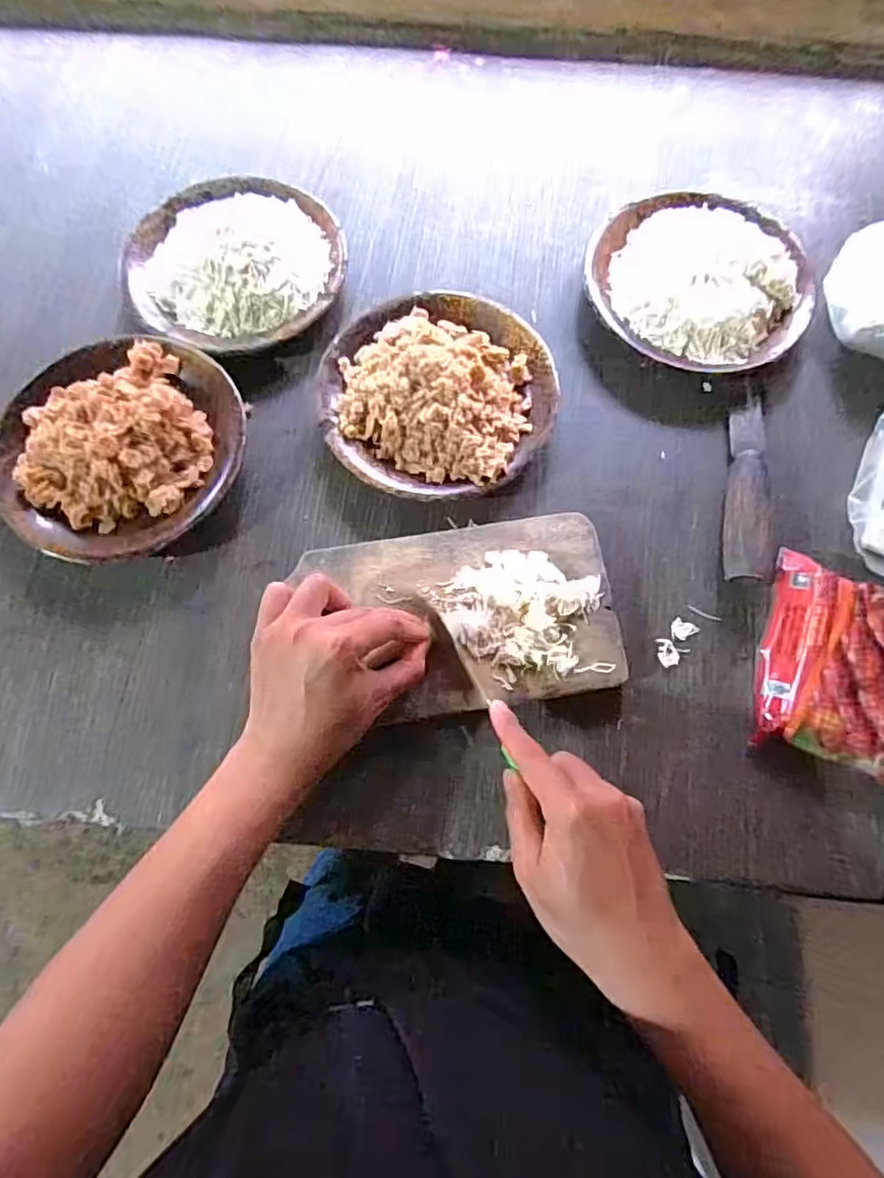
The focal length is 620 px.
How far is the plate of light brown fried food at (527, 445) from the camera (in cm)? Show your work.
Edge pixels: (317, 395), (560, 395)
True span ≈ 18.9 cm
Span in pixels = 560 - 317 = 243 px
Depth = focal length × true span / span in pixels = 620 × 18.9 / 243 = 48.2 cm
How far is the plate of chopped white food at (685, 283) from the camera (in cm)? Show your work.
Edge pixels: (585, 283), (814, 283)
True span ≈ 19.3 cm
Span in pixels = 814 - 585 = 229 px
Depth = focal length × true span / span in pixels = 620 × 19.3 / 229 = 52.3 cm
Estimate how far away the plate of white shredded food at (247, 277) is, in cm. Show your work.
Edge pixels: (121, 266), (346, 266)
True span ≈ 19.0 cm
Span in pixels = 346 - 121 = 225 px
Depth = focal length × true span / span in pixels = 620 × 19.0 / 225 = 52.4 cm
